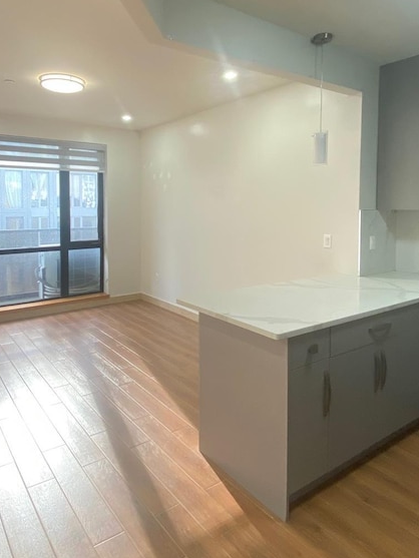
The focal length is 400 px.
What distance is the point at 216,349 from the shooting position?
2.18 m

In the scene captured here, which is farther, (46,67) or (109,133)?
(109,133)

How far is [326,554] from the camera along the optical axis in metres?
1.85

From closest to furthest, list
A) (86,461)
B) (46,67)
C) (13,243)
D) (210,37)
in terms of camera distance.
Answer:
(210,37) < (86,461) < (46,67) < (13,243)

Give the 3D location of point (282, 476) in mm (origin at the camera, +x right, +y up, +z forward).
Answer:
(319, -875, 1974)

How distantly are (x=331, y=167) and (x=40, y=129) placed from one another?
3.67 meters

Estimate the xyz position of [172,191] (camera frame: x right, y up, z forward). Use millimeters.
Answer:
(-497, 1189, 5192)

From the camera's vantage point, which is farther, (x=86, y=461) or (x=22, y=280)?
(x=22, y=280)

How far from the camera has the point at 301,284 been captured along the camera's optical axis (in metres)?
2.88

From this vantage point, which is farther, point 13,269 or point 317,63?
point 13,269

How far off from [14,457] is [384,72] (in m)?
3.66

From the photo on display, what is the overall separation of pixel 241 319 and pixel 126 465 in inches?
43.7

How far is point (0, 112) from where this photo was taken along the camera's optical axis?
4.44 m

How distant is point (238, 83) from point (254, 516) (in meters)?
3.19

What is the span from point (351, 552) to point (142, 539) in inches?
34.3

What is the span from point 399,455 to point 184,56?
2.91 meters

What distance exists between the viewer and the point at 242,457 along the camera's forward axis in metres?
2.17

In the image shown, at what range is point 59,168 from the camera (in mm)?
5098

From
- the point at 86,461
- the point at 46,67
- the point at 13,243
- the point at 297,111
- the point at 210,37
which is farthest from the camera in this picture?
the point at 13,243

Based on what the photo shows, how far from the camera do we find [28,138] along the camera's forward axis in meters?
4.74

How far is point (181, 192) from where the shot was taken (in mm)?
5036

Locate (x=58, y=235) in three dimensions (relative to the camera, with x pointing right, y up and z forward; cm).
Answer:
(-214, 63, 542)

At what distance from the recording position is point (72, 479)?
2.20 meters
